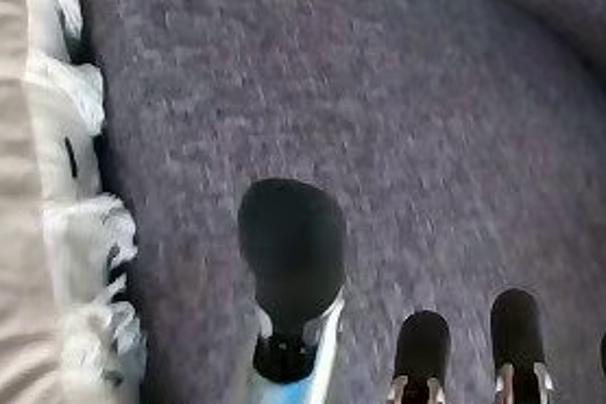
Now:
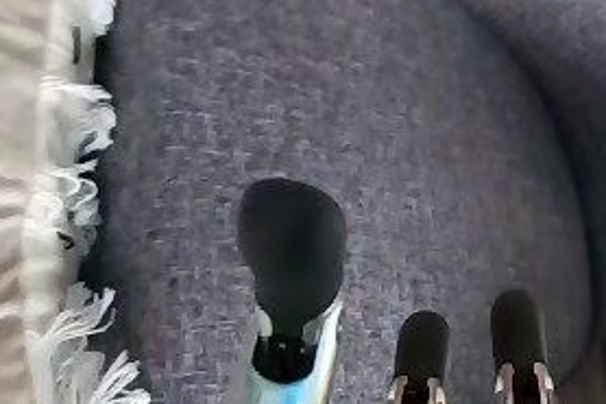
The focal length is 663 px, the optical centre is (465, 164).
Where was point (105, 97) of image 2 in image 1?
[117, 204]
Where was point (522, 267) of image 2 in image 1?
[603, 255]
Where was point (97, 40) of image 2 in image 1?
[94, 141]
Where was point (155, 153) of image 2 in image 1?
[184, 257]
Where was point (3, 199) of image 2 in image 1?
[31, 358]
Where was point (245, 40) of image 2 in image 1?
[251, 101]
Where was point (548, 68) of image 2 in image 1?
[582, 29]
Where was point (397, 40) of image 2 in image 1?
[416, 48]
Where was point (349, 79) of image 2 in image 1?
[375, 110]
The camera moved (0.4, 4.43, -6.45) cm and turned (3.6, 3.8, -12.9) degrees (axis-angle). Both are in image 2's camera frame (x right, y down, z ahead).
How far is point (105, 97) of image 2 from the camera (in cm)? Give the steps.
Match in image 1: (117, 204)
Lens distortion: small
Corrected for the turn = (117, 204) rotated by (-3.6, -3.8, 12.9) degrees = (53, 161)
Parallax in y = 161 - 97 = 64 px
Pixels from centre = 161 - 164 = -3 px
Depth = (focal length × move down - pixels from centre × move ahead) / parallax = (663 × 4.43 - (-3) × (-6.45)) / 64 = (2937.09 - 19.35) / 64 = 2917.74 / 64 = 45.6 cm
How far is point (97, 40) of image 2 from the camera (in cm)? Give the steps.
Match in image 1: (94, 141)
Lens distortion: small
Corrected for the turn = (94, 141) rotated by (-3.6, -3.8, 12.9) degrees = (47, 92)
Parallax in y = 92 - 40 = 52 px
Pixels from centre = 92 - 164 = -72 px
Depth = (focal length × move down - pixels from centre × move ahead) / parallax = (663 × 4.43 - (-72) × (-6.45)) / 52 = (2937.09 - 464.4) / 52 = 2472.69 / 52 = 47.6 cm
